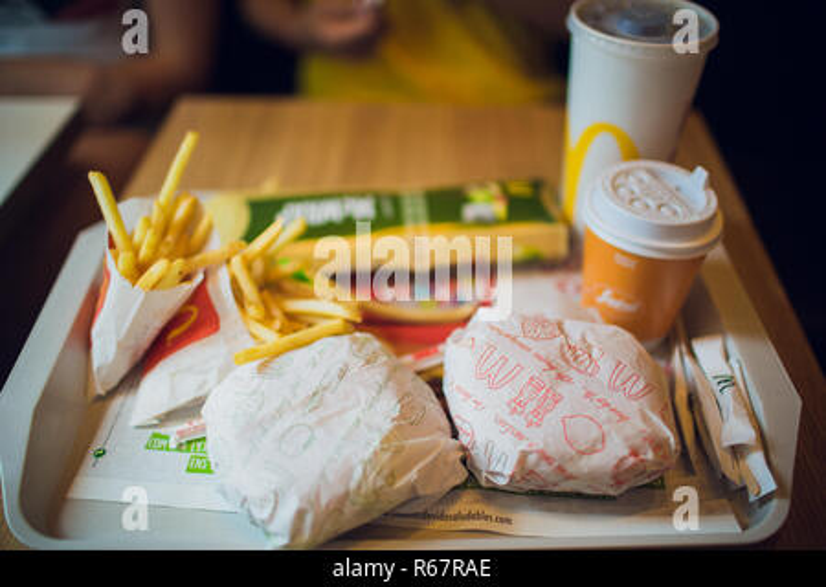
Prompt: Work out how long the french fry seen at (292, 342) is. (in inches)
Response: 2.6 in.

Prompt: what is distance between the coffee cup lid seen at (654, 210) and the french fry seen at (292, 342)
(in inches)
Response: 8.3 in.

Prompt: For a 4 in opening, is the burger wrapper paper seen at (327, 439) narrow enough?
Response: Nope.

Prompt: Please, the length of the coffee cup lid seen at (654, 210) (inches)?
Response: 3.0 in.

Prompt: What's the coffee cup seen at (647, 243)'s width (inches)?
Response: 2.7 in.

Prompt: What's the distance from my viewpoint to the burger wrapper paper seen at (327, 439) (inches)?
Response: 16.1 in.

